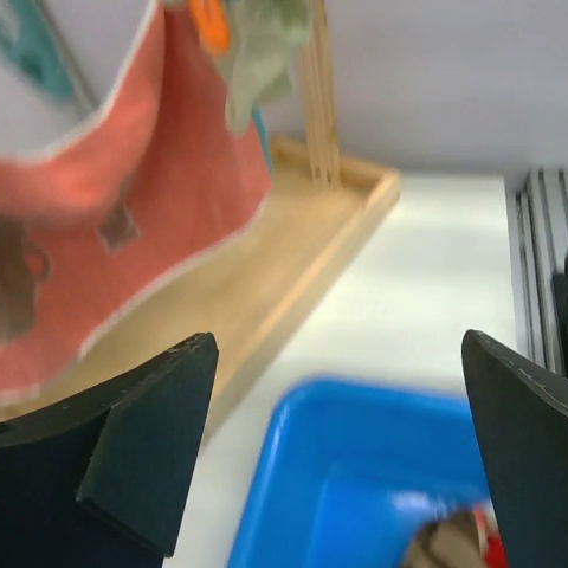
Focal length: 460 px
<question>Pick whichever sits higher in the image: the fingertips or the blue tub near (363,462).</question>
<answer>the fingertips</answer>
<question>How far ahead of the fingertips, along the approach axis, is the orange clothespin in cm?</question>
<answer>29.9 centimeters</answer>
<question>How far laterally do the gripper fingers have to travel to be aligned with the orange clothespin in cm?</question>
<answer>9.8 centimeters to the left</answer>
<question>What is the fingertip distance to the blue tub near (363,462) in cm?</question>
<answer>33.1 centimeters</answer>
